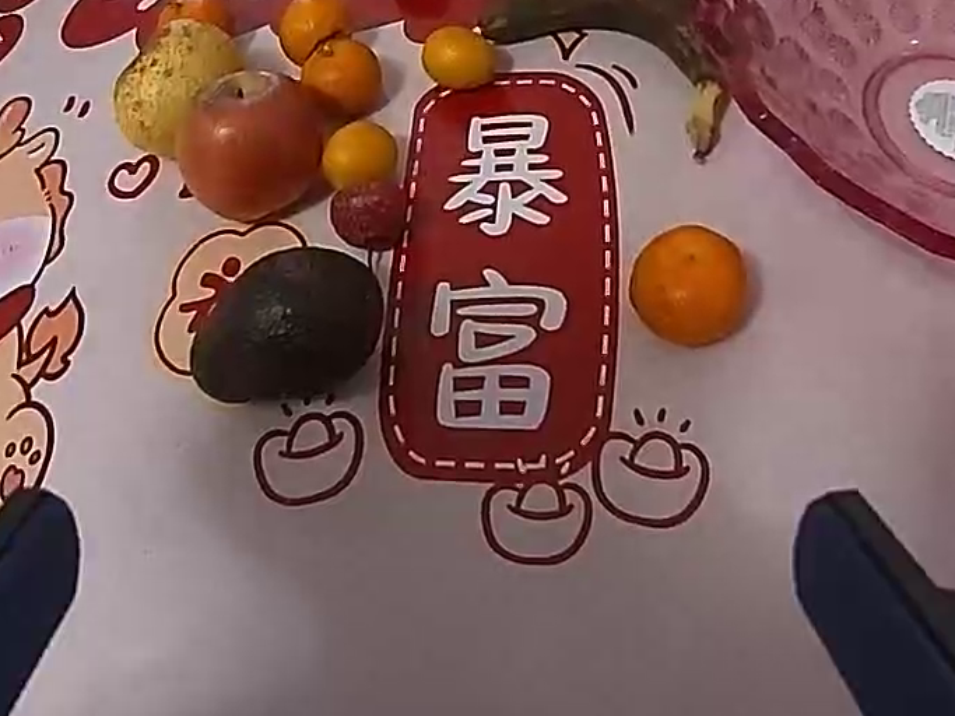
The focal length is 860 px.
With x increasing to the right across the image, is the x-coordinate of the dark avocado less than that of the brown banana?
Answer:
yes
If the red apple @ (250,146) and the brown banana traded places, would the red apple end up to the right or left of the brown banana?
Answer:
right
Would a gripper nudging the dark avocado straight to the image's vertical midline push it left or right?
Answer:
right
